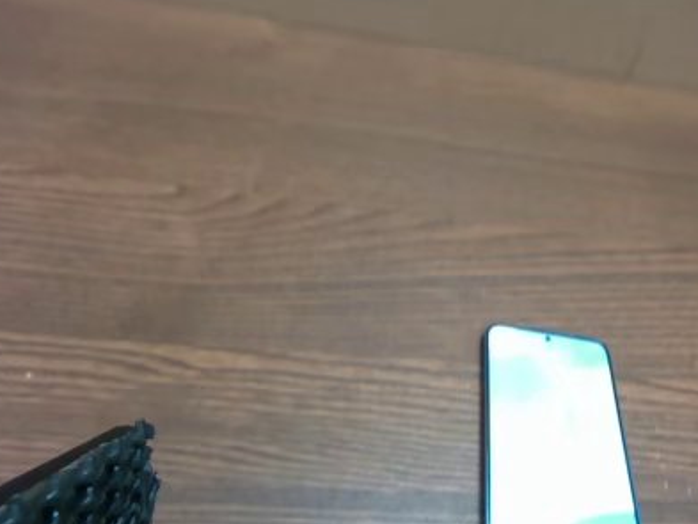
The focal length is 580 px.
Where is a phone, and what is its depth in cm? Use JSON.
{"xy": [560, 503], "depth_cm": 27.2}
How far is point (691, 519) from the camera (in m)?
0.289
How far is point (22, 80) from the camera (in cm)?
41.7
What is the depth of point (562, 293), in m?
0.379
